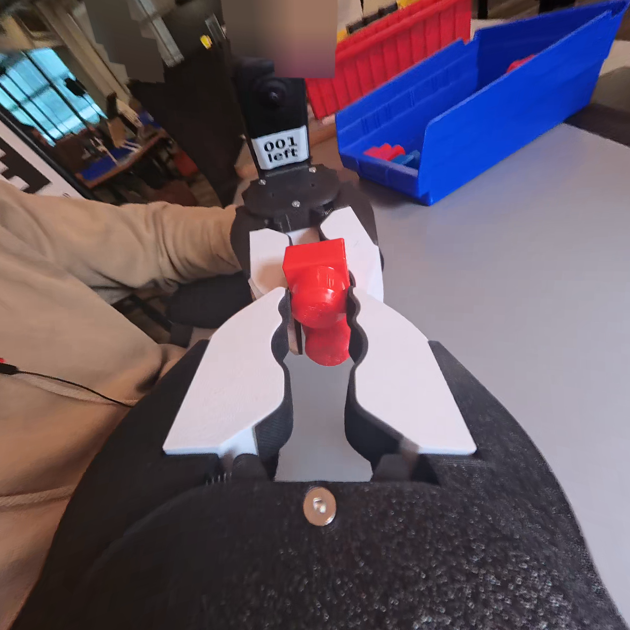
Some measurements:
<question>Could you work out the distance between the spot at pixel (236, 117) and the spot at pixel (163, 226) in meters? Roughly is fine. Just the number.</question>
<answer>1.08</answer>
<question>Order the spot at pixel (236, 117) and the spot at pixel (110, 407) by distance to the camera: which is closest?</question>
<answer>spot at pixel (110, 407)</answer>
<question>How far apart are the spot at pixel (110, 407) and the spot at pixel (213, 454) in real space, point to point in meters? Roughly is fine. Just the number.</question>
<answer>0.31</answer>
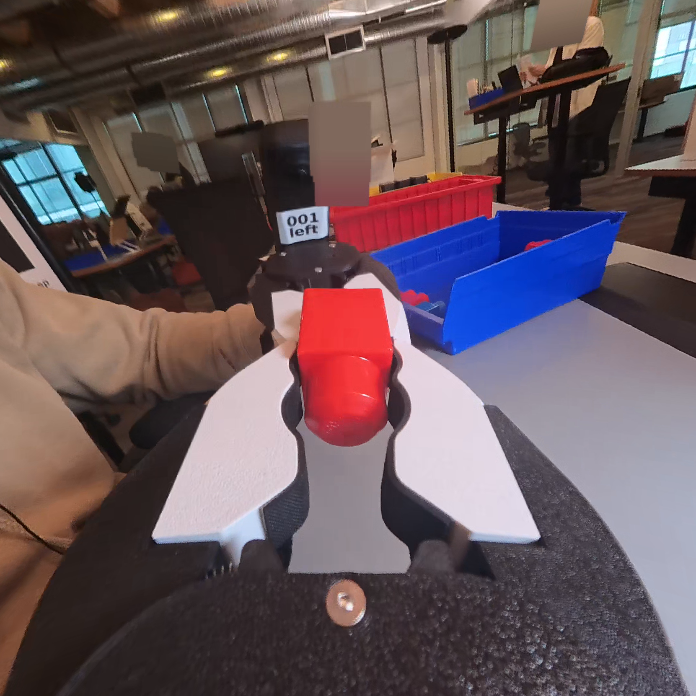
<question>Could you work out the distance between the spot at pixel (288, 411) and the spot at pixel (186, 243) in meters? Roughly is fine. Just the number.</question>
<answer>1.29</answer>
<question>Order the spot at pixel (169, 218) and the spot at pixel (226, 404) by distance to the camera: which is closest?</question>
<answer>spot at pixel (226, 404)</answer>
<question>How far apart are the spot at pixel (342, 529) and the spot at pixel (28, 558) in real space, point to point in meters? Roughly is fine. Just the number.</question>
<answer>0.24</answer>
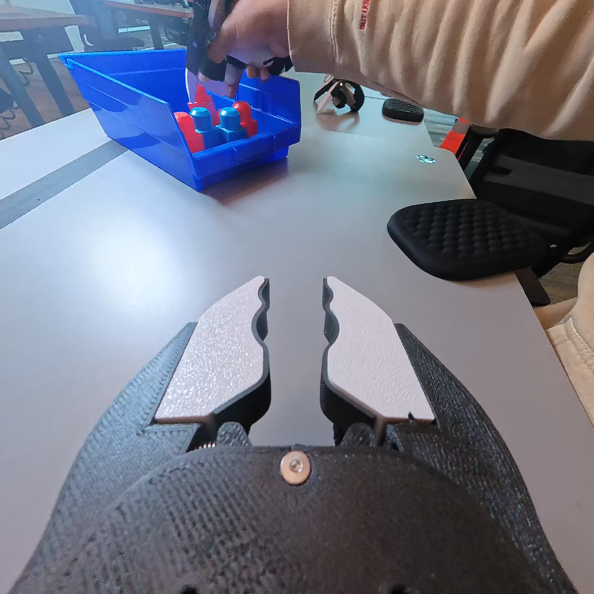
<question>Could you work out the distance between the spot at pixel (40, 592) and the spot at pixel (260, 135) in meters? Roughly is fine. Just the number.</question>
<answer>0.42</answer>
<question>Order the spot at pixel (27, 398) and the spot at pixel (286, 163) by distance to the camera: which is closest?</question>
<answer>spot at pixel (27, 398)</answer>
<question>How far apart are the spot at pixel (337, 305) and the spot at pixel (27, 398) in real space, point to point in meters? Roughly is fine. Just the number.</question>
<answer>0.22</answer>
